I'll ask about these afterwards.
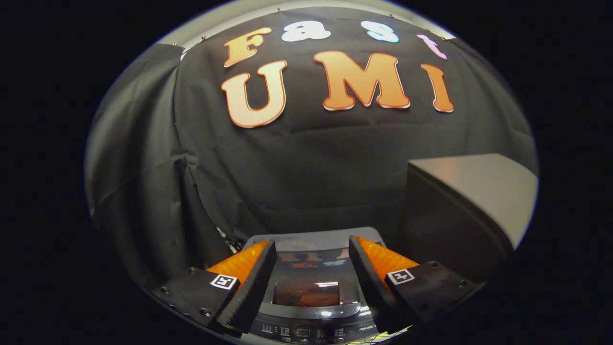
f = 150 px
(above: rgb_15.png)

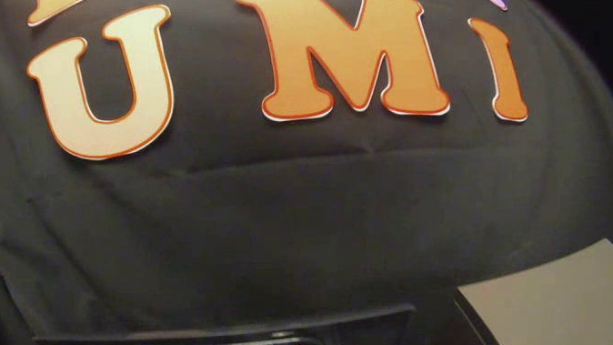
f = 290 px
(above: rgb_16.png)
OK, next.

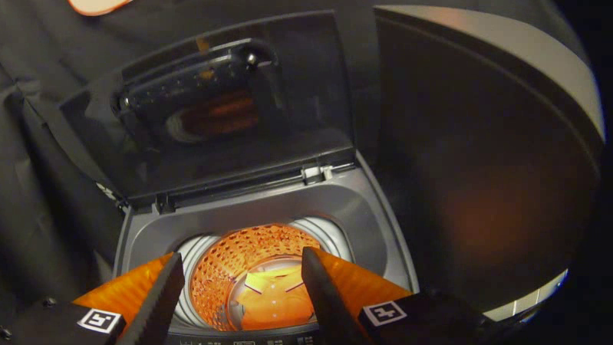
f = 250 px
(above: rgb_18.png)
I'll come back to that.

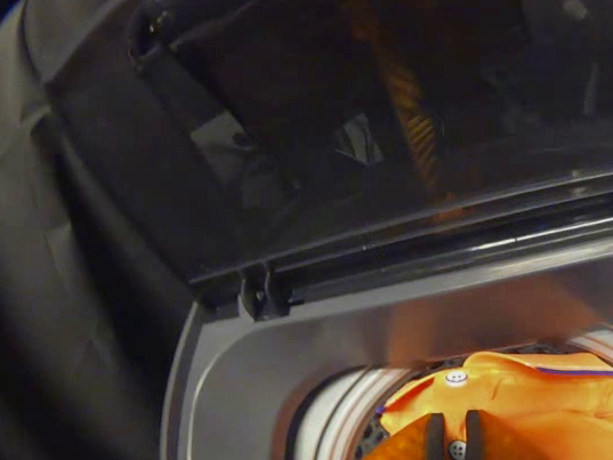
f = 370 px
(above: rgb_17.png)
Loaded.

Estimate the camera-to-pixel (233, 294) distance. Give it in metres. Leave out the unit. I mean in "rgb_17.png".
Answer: 0.269
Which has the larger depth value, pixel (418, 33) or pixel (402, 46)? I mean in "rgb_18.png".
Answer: pixel (402, 46)
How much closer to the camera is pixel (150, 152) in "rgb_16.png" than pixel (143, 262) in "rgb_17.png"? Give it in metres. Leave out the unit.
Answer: 0.219
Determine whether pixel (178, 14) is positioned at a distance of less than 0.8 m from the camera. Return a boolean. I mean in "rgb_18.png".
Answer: true
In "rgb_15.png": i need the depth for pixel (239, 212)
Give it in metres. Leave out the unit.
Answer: 0.737
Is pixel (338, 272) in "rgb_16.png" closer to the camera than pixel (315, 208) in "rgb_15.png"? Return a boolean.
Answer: true
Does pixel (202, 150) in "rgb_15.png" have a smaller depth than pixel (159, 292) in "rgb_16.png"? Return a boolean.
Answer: false
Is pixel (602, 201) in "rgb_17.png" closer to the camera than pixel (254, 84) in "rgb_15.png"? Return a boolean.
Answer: true
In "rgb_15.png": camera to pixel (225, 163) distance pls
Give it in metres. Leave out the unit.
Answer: 0.642
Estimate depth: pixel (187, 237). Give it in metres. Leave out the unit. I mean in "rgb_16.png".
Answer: 0.487
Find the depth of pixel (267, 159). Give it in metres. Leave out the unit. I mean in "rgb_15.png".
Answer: 0.612
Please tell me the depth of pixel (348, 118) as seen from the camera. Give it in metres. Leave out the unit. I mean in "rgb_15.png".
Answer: 0.522
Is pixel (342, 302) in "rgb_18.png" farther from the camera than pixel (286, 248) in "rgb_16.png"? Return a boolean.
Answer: false
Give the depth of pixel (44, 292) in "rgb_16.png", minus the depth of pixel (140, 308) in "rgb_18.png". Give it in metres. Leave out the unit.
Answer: 0.356
